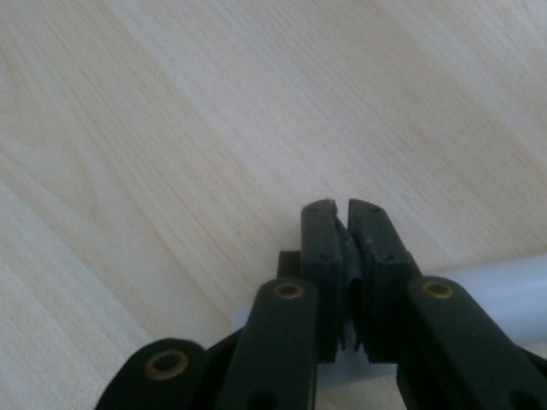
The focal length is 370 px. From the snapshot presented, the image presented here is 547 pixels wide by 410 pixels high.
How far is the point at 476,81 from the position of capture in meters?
0.134

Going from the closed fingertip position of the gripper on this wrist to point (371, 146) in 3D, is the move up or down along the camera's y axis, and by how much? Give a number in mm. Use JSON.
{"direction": "up", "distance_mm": 27}

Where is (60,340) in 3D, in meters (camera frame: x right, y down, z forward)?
(-0.064, 0.041, 0.118)

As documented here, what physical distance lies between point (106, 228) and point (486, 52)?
0.152 m

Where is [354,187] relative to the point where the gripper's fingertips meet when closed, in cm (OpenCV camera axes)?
(1.0, -1.3, 1.6)

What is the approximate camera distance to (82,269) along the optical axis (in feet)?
0.401

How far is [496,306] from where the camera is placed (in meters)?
0.089

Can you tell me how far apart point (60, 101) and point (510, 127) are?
0.528 feet

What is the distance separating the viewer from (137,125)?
0.432 feet

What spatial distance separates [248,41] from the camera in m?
0.138

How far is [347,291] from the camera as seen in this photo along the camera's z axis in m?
0.080

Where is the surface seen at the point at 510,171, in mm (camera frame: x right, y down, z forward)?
(86, -12, 127)

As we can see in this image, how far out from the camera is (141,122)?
132mm

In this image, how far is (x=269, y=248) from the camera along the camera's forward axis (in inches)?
4.84

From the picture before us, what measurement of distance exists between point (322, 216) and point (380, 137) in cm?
5.4

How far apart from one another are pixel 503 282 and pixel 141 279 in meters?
0.107

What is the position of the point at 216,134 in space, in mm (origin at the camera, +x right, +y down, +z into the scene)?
(-19, -25, 131)

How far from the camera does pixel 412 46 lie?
13.7cm

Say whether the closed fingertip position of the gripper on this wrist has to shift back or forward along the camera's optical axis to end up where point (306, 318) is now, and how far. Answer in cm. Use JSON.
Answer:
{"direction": "back", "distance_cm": 4.9}

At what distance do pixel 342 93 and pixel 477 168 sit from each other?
5.6cm

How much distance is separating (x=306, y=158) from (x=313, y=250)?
5.7 centimetres

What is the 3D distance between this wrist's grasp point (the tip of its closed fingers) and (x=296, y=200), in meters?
0.020
